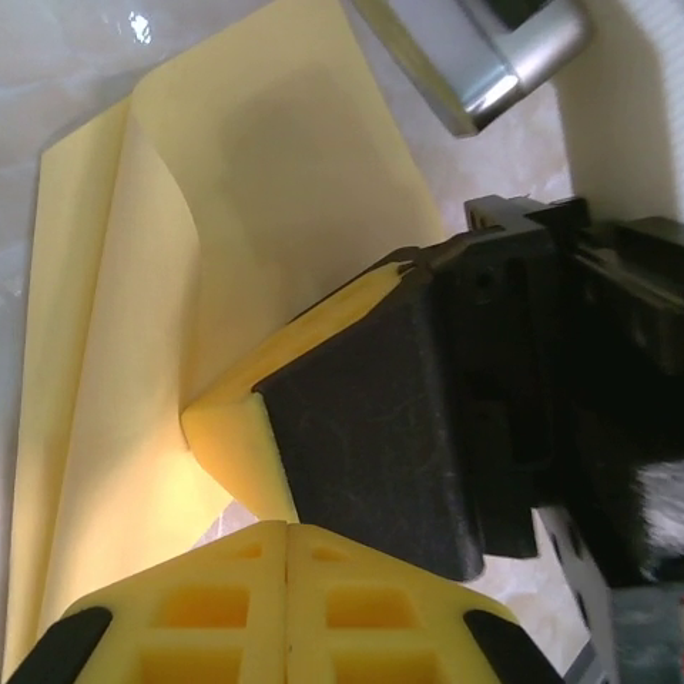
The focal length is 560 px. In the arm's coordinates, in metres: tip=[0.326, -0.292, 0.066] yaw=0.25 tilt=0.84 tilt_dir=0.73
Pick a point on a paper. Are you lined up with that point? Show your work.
Paper: at (107, 356)
Where the gripper would land, going straight down: (131, 477)
Gap right in the image ≈ -0.005 m
Gap up in the image ≈ 0.028 m
Image right, in the arm's axes = (cos(yaw), sin(yaw)) = (cos(0.25), sin(0.25)) = (0.969, 0.247)
Image up, in the arm's axes = (-sin(yaw), cos(yaw)) = (-0.247, 0.969)
Move = gap right × image right + gap up × image up = -0.005 × (0.969, 0.247) + 0.028 × (-0.247, 0.969) = (-0.012, 0.026) m
New position = tip + move = (0.326, -0.292) + (-0.012, 0.026) = (0.314, -0.266) m
Length of the move = √((-0.012)² + 0.026²) = 0.029 m
Lined up (within 0.02 m)? 0.029 ≥ 0.02, so no
